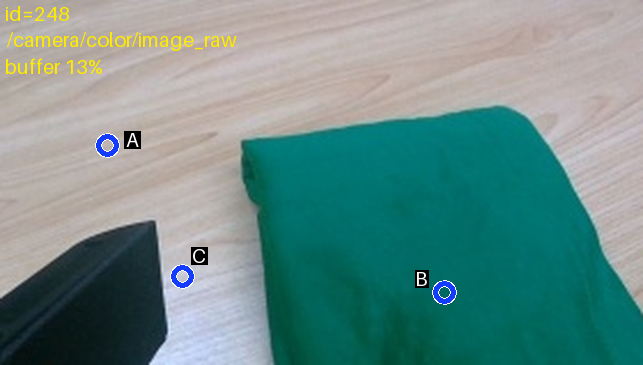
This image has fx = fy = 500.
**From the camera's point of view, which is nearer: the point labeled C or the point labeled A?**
the point labeled C

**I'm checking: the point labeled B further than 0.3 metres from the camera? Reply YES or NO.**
NO

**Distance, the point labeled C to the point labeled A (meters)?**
0.084 metres

